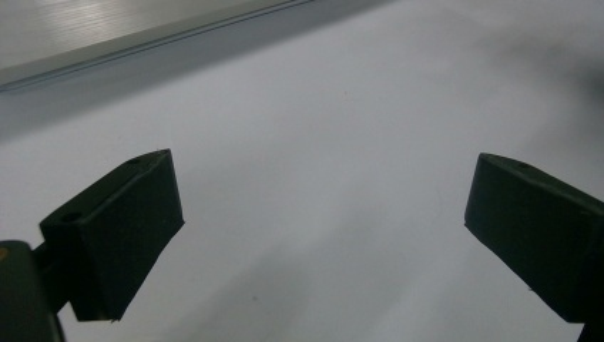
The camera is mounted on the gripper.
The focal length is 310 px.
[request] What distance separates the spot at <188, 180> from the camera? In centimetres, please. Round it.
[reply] about 17 cm
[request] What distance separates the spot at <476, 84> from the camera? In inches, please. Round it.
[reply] about 10 in
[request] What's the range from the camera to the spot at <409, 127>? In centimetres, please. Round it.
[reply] about 21 cm
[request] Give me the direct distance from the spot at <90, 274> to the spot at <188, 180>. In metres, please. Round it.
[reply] about 0.11 m
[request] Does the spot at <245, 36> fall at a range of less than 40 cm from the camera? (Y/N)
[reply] Y
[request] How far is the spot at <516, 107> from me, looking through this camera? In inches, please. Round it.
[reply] about 9 in
